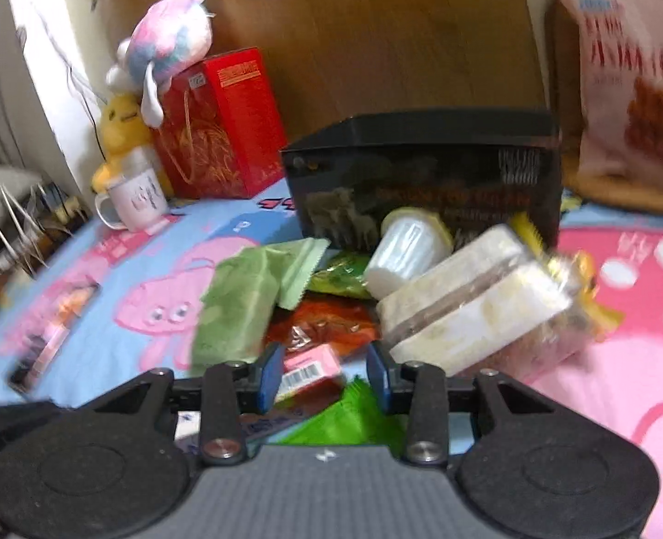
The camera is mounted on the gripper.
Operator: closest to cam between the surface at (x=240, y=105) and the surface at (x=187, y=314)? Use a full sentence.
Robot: In this photo, of the surface at (x=240, y=105) and the surface at (x=187, y=314), the one closer to the camera is the surface at (x=187, y=314).
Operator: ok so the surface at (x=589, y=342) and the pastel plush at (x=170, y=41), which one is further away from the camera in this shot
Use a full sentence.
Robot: Checking the surface at (x=589, y=342) against the pastel plush at (x=170, y=41), the farther from the camera turns out to be the pastel plush at (x=170, y=41).
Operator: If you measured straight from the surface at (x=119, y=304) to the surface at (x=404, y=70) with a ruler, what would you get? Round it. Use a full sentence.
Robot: The segment joining the surface at (x=119, y=304) and the surface at (x=404, y=70) has a length of 42 cm.
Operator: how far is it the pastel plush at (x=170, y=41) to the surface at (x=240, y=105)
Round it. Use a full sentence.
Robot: A string stretched from the pastel plush at (x=170, y=41) to the surface at (x=240, y=105) would measure 14 cm.
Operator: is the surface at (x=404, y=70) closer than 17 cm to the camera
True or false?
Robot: False.
